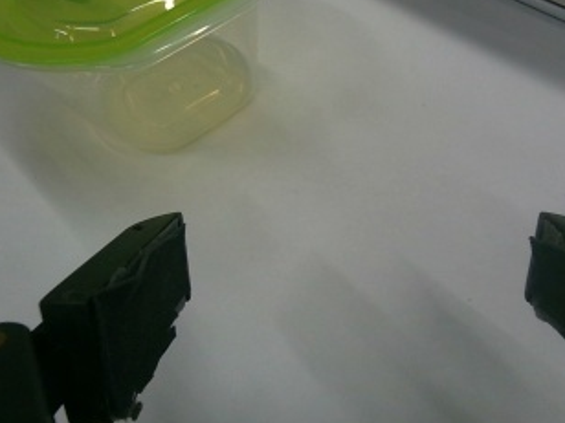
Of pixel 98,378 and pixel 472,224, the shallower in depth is pixel 98,378.
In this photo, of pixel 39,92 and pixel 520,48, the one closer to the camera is pixel 520,48.
